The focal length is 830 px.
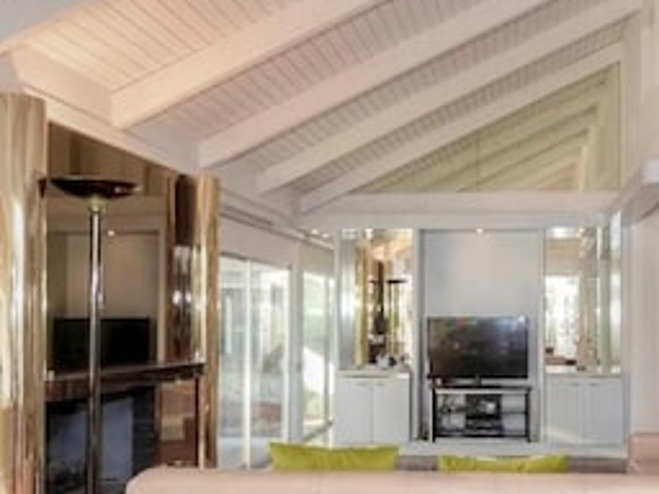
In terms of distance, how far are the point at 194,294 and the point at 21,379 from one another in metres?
2.07

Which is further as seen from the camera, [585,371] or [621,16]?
[585,371]

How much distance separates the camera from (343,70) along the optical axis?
6.16m

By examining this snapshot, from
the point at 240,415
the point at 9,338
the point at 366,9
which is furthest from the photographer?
the point at 240,415

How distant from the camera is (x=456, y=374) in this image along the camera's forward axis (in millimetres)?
8721

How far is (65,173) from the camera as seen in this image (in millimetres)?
4672

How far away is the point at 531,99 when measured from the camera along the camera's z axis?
8.34m

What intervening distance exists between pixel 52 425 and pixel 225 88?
7.85 ft

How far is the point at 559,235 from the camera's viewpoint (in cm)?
865

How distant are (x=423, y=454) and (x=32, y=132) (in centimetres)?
529

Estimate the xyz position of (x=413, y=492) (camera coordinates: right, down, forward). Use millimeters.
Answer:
(309, 889, 2965)

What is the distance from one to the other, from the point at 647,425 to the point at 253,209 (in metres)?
4.43

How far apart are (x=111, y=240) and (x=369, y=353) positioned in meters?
4.37

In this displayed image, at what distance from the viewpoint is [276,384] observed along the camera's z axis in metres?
8.85

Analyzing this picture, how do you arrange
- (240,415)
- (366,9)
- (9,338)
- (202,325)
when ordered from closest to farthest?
(9,338)
(366,9)
(202,325)
(240,415)

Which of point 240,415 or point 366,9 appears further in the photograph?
point 240,415

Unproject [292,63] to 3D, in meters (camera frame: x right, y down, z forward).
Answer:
(-0.22, -1.23, 5.76)

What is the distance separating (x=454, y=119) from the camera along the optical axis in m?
8.38

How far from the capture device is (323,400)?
9768mm

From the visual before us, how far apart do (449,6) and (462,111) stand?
8.71 ft

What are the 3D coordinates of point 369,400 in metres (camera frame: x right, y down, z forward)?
(0.45, 1.64, 8.86)

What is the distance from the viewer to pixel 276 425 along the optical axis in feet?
29.0

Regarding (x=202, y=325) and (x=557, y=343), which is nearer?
(x=202, y=325)
